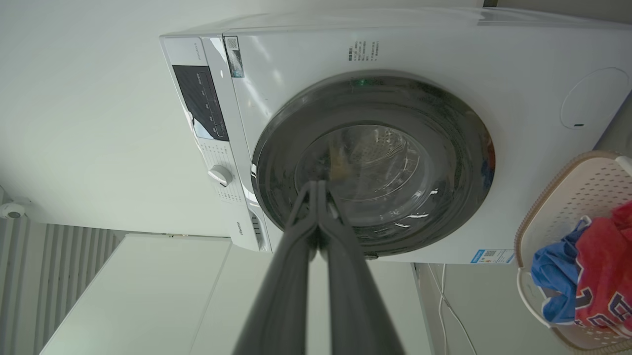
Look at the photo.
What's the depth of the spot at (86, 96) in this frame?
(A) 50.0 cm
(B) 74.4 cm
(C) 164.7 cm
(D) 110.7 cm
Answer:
(D)
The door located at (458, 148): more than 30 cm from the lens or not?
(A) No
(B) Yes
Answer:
(B)
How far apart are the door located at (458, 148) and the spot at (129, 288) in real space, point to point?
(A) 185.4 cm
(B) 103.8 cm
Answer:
(A)
